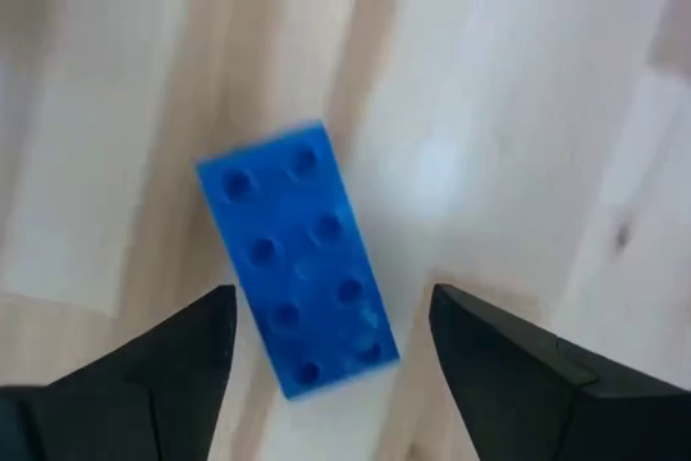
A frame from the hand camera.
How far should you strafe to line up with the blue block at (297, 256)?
1.0 cm to the left.
